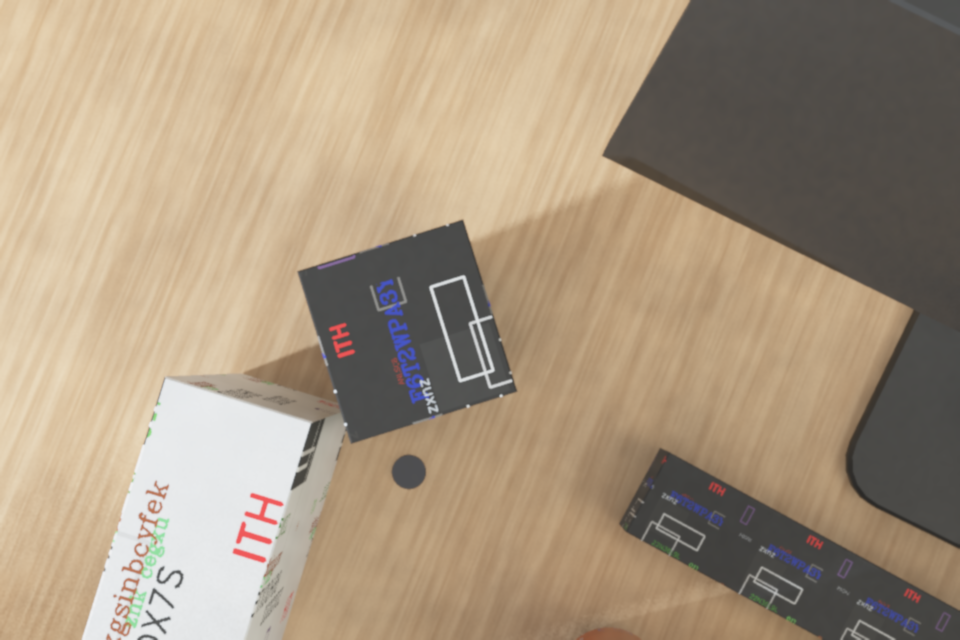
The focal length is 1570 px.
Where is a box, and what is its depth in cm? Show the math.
Position in the image: (407, 331)
Edge pixels: (380, 245), (434, 417)
Apparent size = sqrt((434 - 380)^2 + (417 - 245)^2) = 180 px
True size ≈ 7.2 cm
Distance from the camera = focal length * true size / apparent size = 1570 * 7.2 / 180 = 62.8 cm
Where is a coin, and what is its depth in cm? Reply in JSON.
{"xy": [408, 471], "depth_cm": 82.1}
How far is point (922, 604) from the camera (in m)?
0.781
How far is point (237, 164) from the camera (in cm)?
82.8
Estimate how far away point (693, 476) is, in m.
0.783
